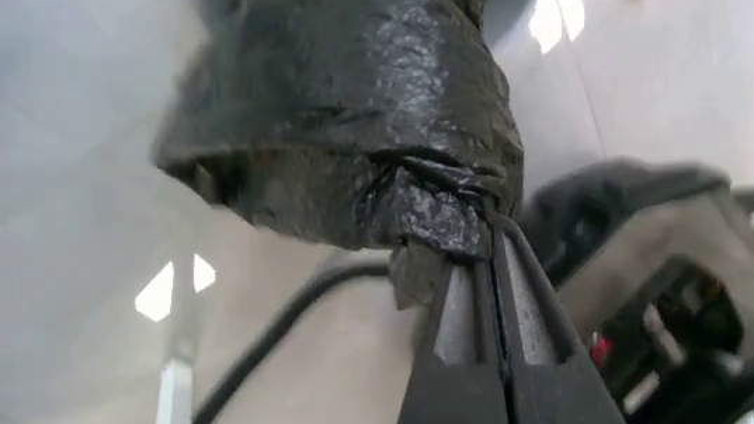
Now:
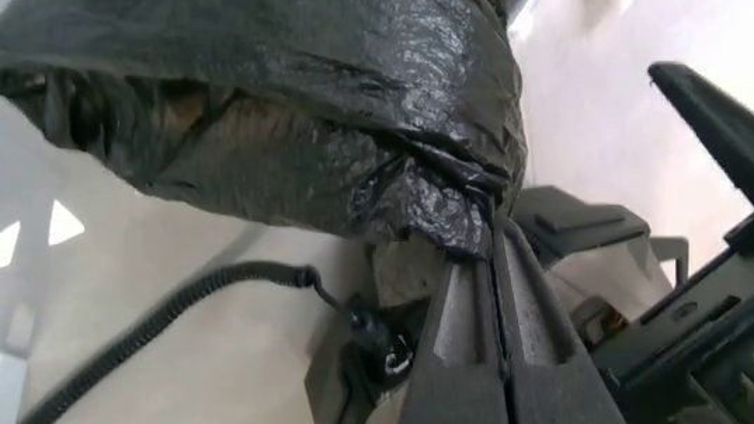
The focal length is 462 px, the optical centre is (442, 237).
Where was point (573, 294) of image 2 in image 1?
[652, 253]
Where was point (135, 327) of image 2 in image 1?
[266, 334]
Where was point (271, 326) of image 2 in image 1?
[376, 324]
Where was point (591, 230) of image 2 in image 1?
[661, 186]
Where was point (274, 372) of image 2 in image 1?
[384, 367]
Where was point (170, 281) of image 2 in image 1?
[288, 291]
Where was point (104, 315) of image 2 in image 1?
[241, 325]
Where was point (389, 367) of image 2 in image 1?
hidden
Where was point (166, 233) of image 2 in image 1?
[279, 250]
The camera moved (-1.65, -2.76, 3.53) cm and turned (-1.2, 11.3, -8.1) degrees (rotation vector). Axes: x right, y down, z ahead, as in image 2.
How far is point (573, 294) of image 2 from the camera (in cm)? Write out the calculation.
In image 1: (652, 253)
Lens distortion: small
Corrected for the turn = (652, 253) rotated by (1.2, -11.3, 8.1) degrees = (547, 264)
Parallax in y = 264 - 294 = -30 px
Pixels from centre = 264 - 237 = 27 px
Depth = (focal length * move down - pixels from centre * move ahead) / parallax = (462 * (-2.76) - 27 * 3.53) / (-30) = (-1275.12 - 95.31) / (-30) = -1370.43 / (-30) = 45.7 cm
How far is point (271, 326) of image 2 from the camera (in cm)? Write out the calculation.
In image 1: (376, 324)
Lens distortion: small
Corrected for the turn = (376, 324) rotated by (1.2, -11.3, 8.1) degrees = (268, 301)
Parallax in y = 301 - 326 = -25 px
Pixels from centre = 301 - 237 = 64 px
Depth = (focal length * move down - pixels from centre * move ahead) / parallax = (462 * (-2.76) - 64 * 3.53) / (-25) = (-1275.12 - 225.92) / (-25) = -1501.04 / (-25) = 60.0 cm
